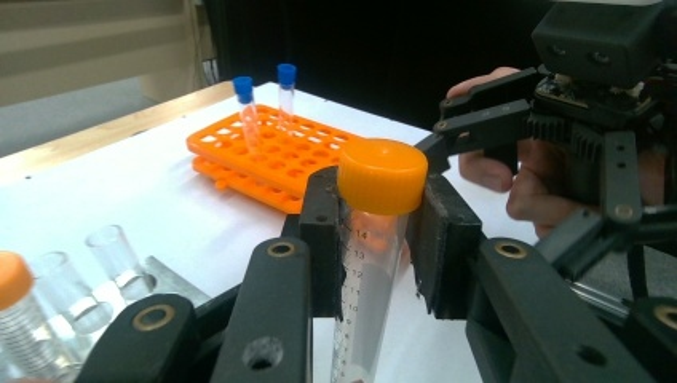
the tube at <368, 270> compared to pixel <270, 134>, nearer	tube at <368, 270>
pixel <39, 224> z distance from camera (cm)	31.2
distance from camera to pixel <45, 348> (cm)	14.9
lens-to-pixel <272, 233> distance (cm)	32.9
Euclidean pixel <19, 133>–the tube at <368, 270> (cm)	217.1
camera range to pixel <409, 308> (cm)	27.5
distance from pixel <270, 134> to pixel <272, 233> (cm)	12.2
